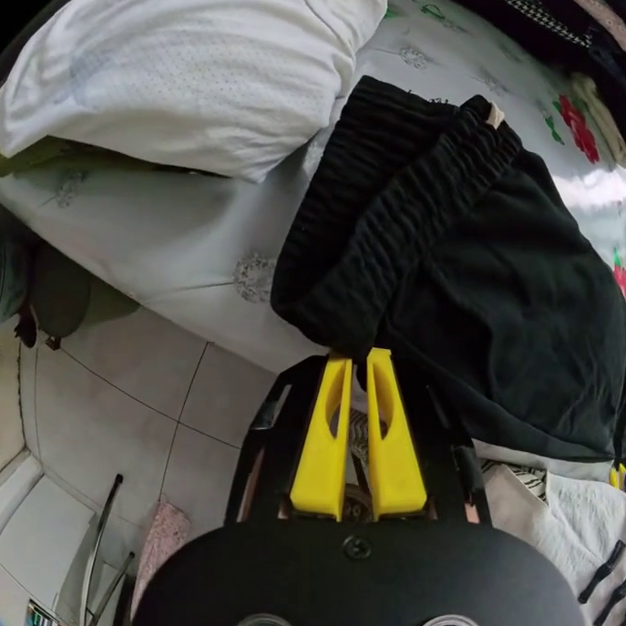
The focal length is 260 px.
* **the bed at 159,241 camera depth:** 7.8 inches.
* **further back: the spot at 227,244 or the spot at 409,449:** The spot at 227,244.
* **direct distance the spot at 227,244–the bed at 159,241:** 2.4 inches.
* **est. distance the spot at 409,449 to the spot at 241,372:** 46.6 inches.
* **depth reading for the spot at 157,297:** 8.5 inches.
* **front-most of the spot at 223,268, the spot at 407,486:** The spot at 407,486.
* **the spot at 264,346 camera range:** 9.0 inches.
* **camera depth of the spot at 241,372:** 45.9 inches.
